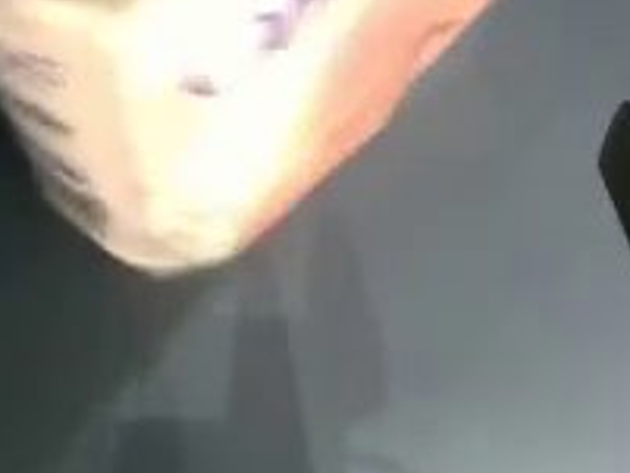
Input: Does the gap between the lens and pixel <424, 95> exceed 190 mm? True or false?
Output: True.
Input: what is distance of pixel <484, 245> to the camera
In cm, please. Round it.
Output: 31 cm.
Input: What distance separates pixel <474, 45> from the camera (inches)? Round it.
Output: 13 in.
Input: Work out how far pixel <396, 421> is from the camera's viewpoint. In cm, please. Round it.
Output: 29 cm.
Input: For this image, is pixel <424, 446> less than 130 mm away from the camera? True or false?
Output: False.
